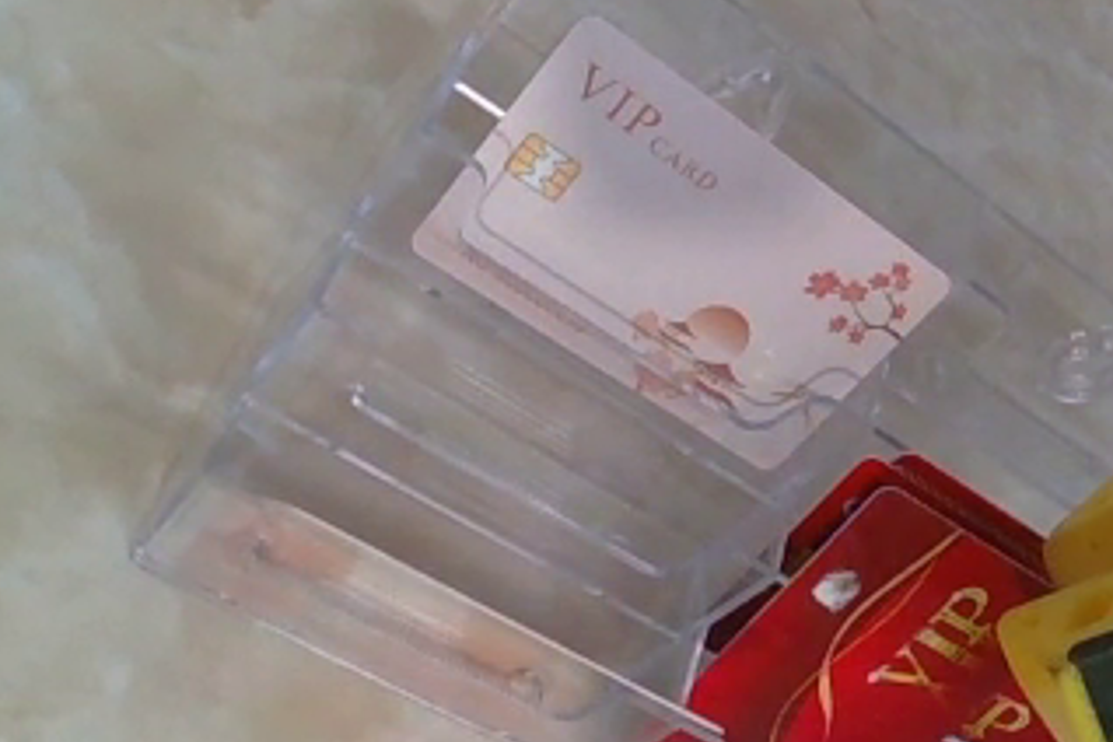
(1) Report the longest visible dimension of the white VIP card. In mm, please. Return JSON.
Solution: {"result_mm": 83}
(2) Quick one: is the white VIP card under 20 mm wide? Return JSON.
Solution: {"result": false}
